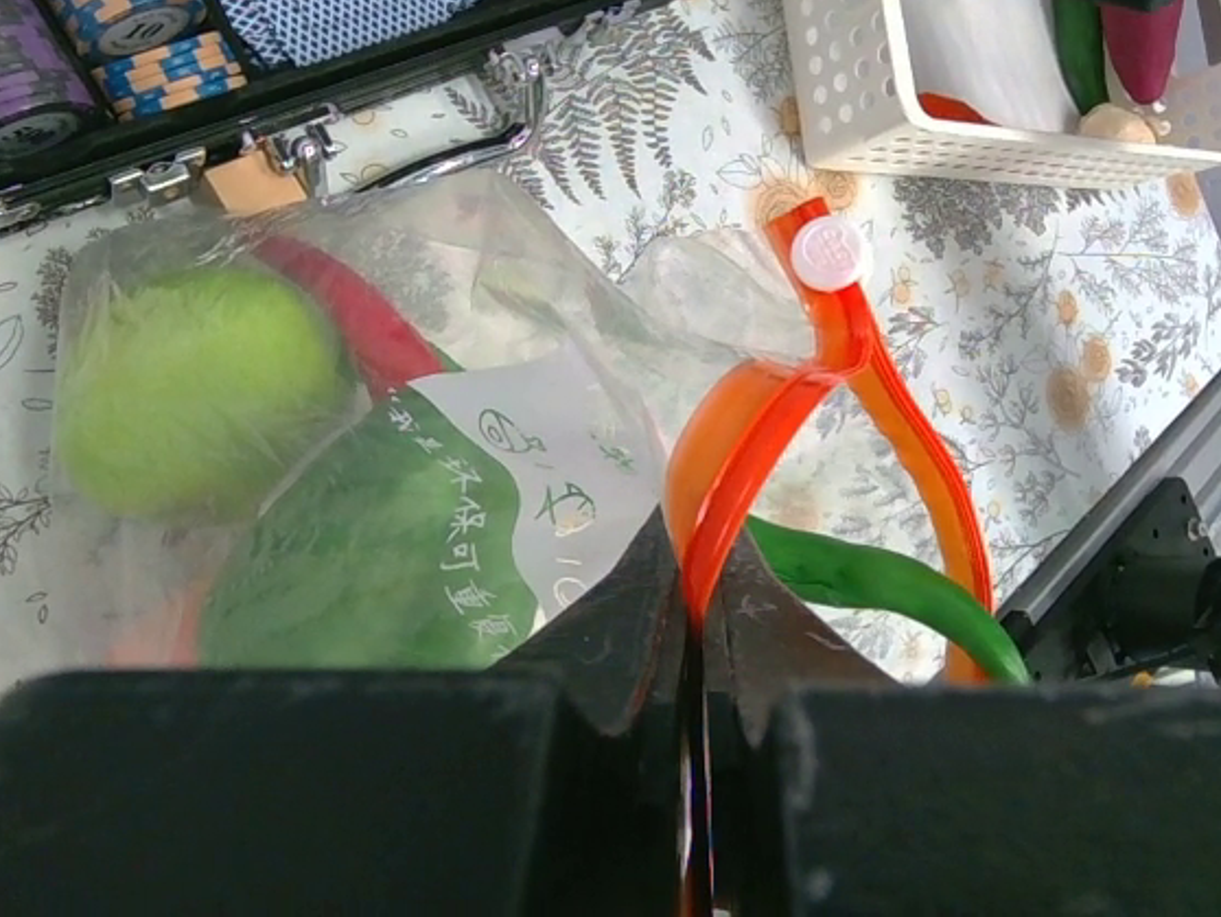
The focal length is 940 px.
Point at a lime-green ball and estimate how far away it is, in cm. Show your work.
Position in the image: (204, 375)
Edges: (202, 270), (202, 513)
Size in pixels = 513 - 270 = 243 px
Real size ≈ 6.7 cm
Depth = focal length * real size / size in pixels = 940 * 6.7 / 243 = 25.9 cm
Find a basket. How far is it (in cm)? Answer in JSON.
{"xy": [869, 130], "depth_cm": 42.2}
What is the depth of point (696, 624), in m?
0.097
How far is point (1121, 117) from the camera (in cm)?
55.6
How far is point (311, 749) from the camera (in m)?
0.032
